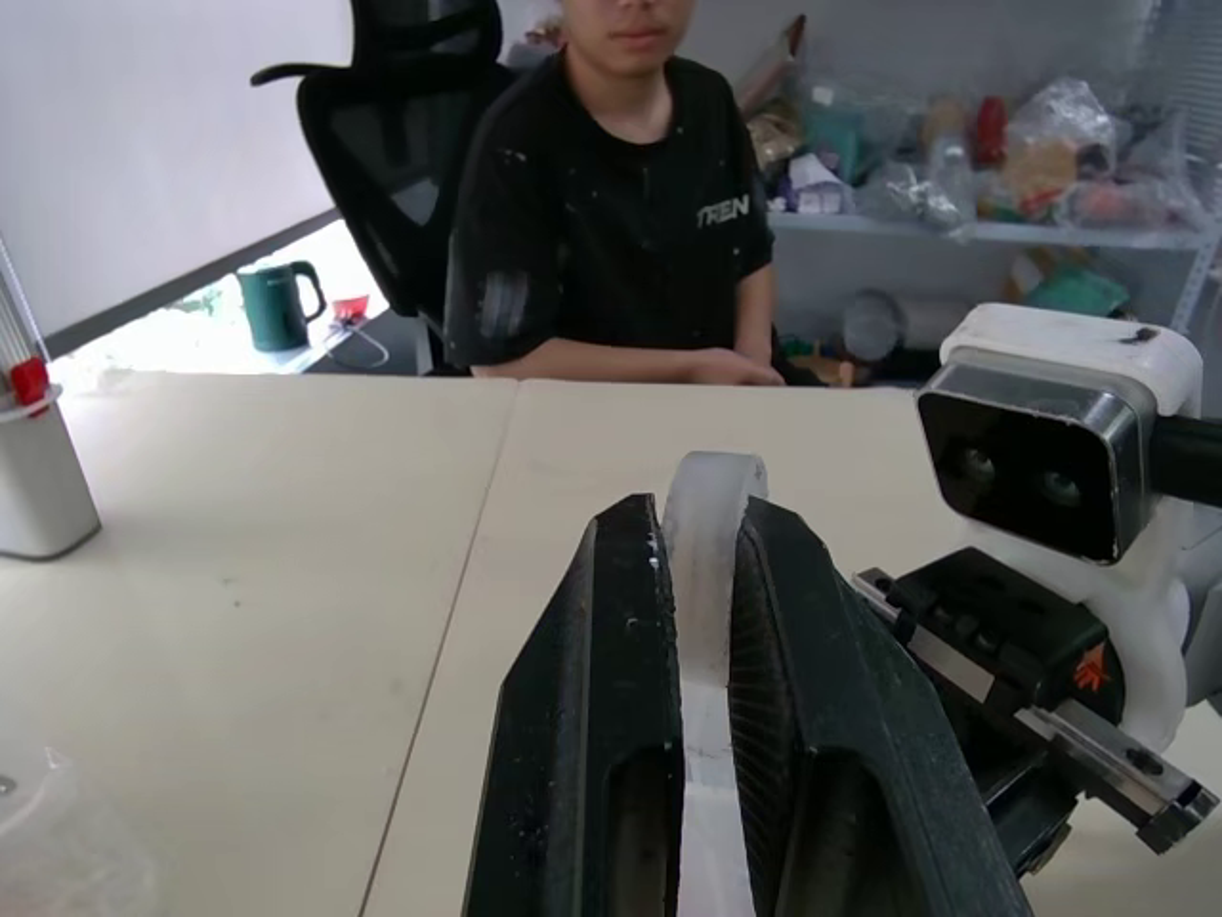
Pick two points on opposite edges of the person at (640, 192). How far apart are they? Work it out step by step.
Physical size ≈ 37.0 cm
Edge pixels: (459, 192), (760, 192)
Size in the image = 760 − 459 = 301 px
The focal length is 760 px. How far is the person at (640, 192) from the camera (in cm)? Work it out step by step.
Distance from the camera = focal length × physical size / size in the image = 760 × 37.0 / 301 = 93.4 cm
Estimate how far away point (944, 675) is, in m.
0.16
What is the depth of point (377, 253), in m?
1.04
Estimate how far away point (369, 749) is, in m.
0.33
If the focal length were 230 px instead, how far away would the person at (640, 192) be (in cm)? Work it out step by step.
Distance from the camera = focal length × physical size / size in the image = 230 × 37.0 / 301 = 28.3 cm
